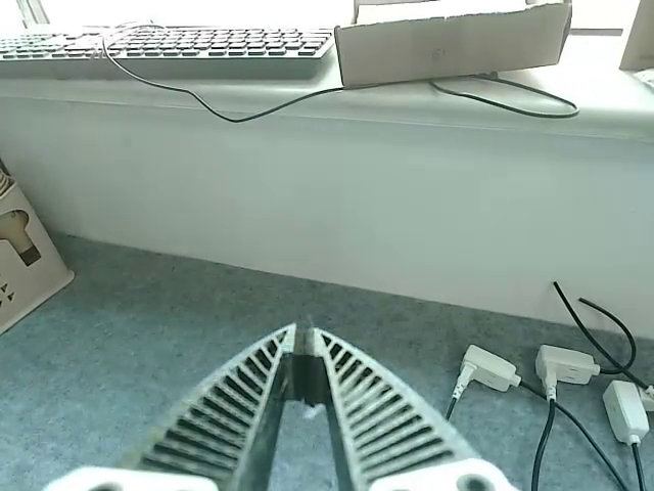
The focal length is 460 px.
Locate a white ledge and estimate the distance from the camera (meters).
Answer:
(308, 114), 0.420 meters

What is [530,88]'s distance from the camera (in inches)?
14.52

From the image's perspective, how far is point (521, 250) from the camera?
1.553 feet

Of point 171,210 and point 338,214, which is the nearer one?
point 338,214

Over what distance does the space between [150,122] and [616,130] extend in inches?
18.24

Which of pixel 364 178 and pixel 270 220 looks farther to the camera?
pixel 270 220

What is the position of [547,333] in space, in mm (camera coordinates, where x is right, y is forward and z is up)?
(229, 508, -96)

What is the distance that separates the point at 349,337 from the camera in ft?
1.736

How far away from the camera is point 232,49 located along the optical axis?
43.4 cm

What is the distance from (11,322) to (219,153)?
357mm

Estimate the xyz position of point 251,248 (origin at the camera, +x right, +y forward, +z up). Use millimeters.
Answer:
(-115, 609, -2)

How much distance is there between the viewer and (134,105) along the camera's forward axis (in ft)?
1.703

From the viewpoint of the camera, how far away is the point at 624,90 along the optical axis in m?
0.361

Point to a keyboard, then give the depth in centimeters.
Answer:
(175,43), 46.4 centimeters

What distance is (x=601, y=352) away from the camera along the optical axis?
1.574 feet

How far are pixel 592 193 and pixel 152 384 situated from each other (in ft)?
1.574

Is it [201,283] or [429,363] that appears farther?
[201,283]

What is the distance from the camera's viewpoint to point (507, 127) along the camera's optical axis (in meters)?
0.372

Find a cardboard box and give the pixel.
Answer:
[455,39]

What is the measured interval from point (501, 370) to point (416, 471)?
0.398m
